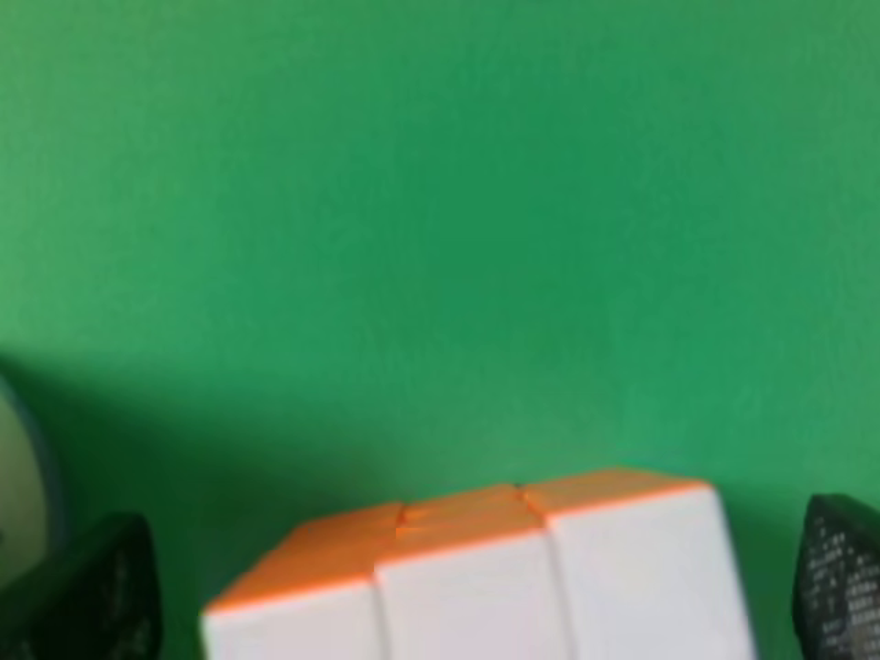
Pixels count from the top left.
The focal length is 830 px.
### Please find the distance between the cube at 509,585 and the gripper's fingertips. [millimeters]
Approximately 26 mm.

